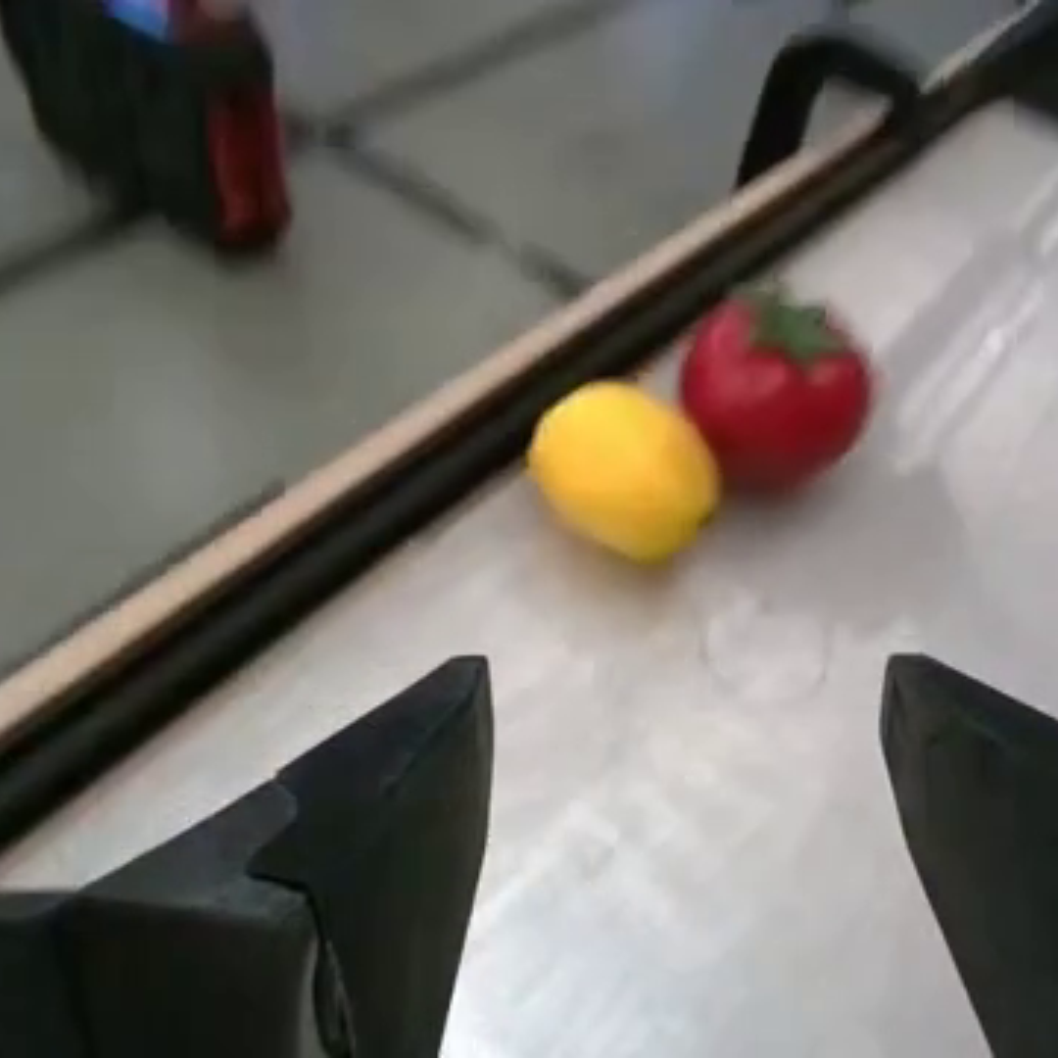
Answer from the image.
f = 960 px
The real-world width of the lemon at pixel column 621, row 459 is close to 6.3 cm.
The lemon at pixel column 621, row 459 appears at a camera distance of 30.5 cm.
